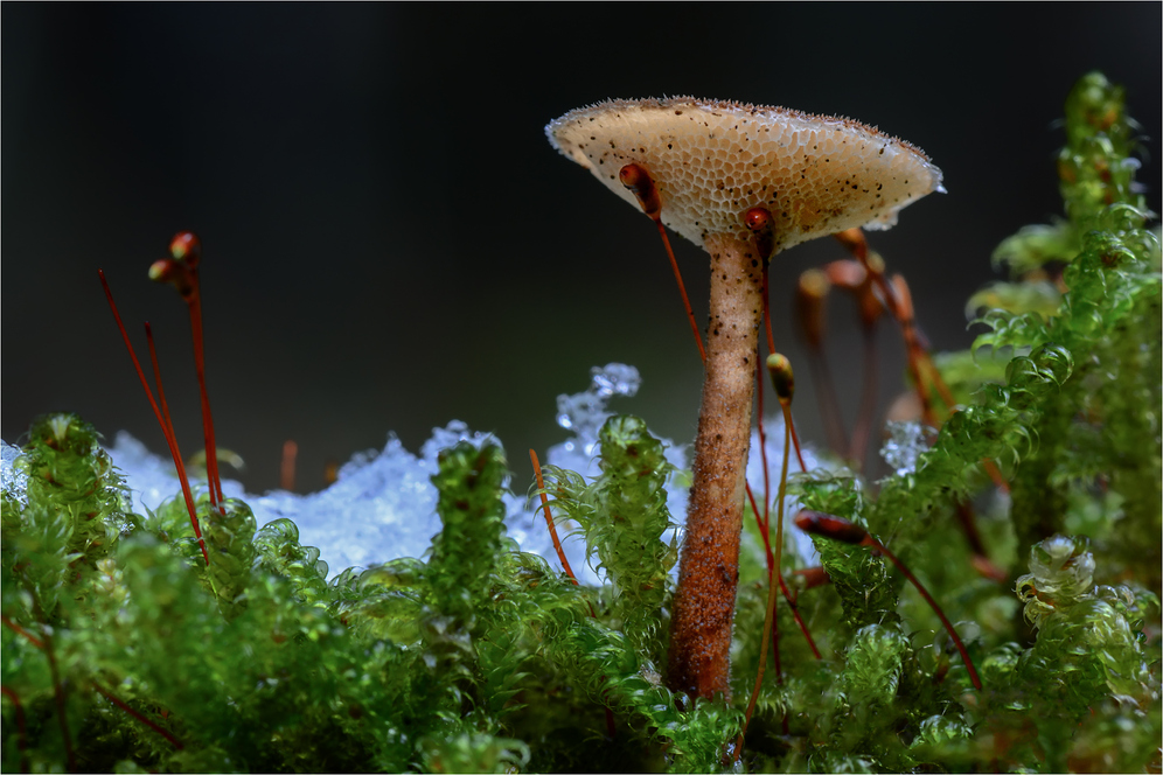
The physical width of the mushroom at (742, 228) comes out to 2 centimeters.
The longest measurement of the mushroom cap at (749, 163) is around 2 centimeters.
In real life, the mushroom at (742, 228) is about 3 centimeters long.
The z-distance from the camera to the mushroom cap at (749, 163) is 5 centimeters.
